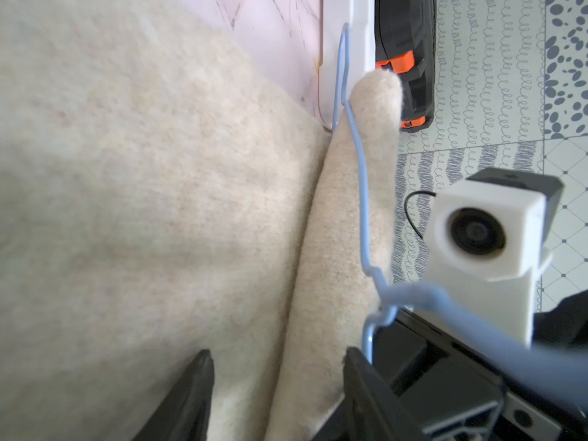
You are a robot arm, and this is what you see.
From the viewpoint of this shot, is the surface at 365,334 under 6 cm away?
no

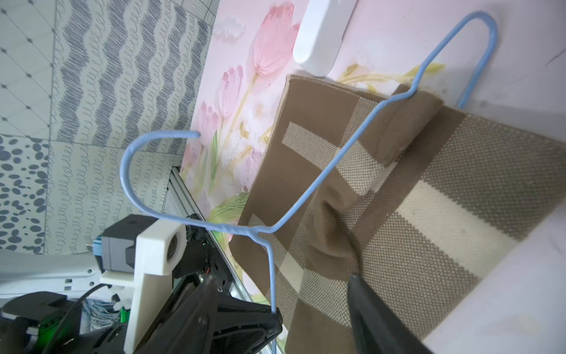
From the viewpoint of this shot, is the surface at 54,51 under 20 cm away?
no

